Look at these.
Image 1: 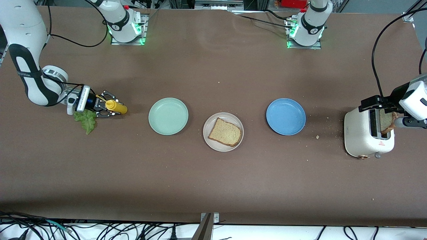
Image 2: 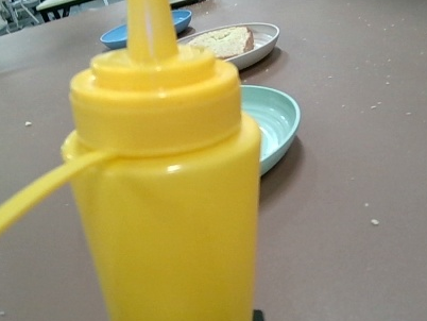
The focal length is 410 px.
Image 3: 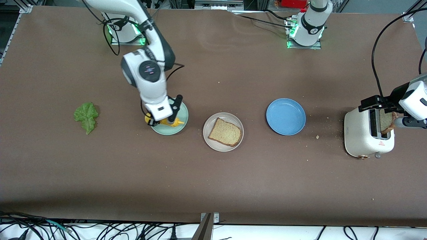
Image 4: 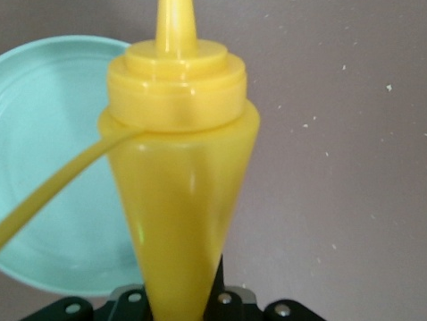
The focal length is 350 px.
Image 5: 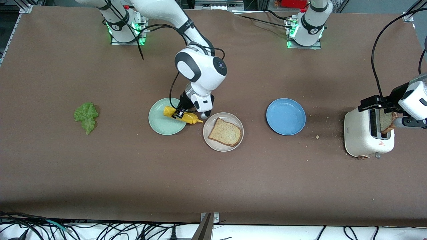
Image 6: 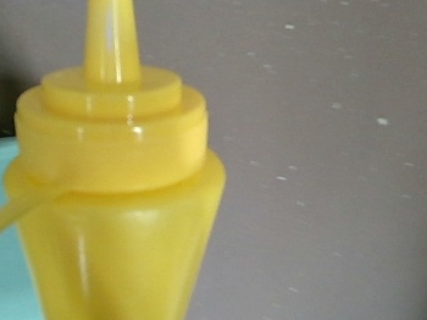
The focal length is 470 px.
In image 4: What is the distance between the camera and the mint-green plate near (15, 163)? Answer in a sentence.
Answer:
The range from the camera to the mint-green plate near (15, 163) is 26 cm.
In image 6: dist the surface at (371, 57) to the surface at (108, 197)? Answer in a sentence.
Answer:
From the surface at (371, 57) to the surface at (108, 197) it is 25 cm.
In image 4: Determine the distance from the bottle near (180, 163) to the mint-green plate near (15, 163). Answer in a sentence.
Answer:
Taking depth into account, the bottle near (180, 163) and the mint-green plate near (15, 163) are 21 cm apart.
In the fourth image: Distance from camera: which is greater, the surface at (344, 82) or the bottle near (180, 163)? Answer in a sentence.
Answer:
Out of the surface at (344, 82) and the bottle near (180, 163), the one further from the camera is the surface at (344, 82).
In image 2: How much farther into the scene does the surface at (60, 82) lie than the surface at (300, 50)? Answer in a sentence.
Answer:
Measured from the camera, the surface at (60, 82) sits behind the surface at (300, 50) by 17 cm.
